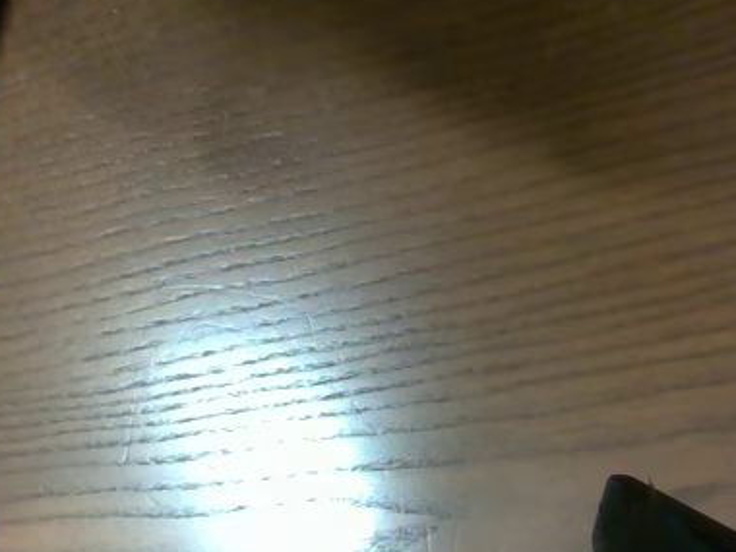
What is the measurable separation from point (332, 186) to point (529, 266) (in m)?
0.055

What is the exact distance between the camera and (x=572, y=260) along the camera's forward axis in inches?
6.67

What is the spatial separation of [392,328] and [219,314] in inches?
1.86

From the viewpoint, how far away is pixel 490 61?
0.156 meters

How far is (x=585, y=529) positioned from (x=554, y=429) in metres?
0.035

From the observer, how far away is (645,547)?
0.085 metres

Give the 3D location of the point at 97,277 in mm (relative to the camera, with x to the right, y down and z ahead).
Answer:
(-75, 0, 165)

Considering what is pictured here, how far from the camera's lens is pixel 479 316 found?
172 mm

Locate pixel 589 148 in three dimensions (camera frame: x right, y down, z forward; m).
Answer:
(0.053, -0.031, 0.162)

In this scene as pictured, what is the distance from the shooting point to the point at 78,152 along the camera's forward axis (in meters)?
0.156

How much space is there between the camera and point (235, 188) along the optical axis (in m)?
0.161

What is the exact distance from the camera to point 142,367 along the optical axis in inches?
6.79

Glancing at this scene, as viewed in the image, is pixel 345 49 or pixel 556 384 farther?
pixel 556 384

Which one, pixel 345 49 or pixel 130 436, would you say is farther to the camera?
pixel 130 436

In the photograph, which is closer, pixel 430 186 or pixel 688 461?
pixel 430 186

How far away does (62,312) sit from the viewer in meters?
0.167

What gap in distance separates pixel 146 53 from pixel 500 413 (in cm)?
13.4

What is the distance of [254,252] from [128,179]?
1.50 inches

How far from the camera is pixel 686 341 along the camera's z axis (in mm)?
177

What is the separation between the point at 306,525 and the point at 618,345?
10.3 cm

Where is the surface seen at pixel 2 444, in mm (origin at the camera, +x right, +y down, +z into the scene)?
(-112, 52, 177)
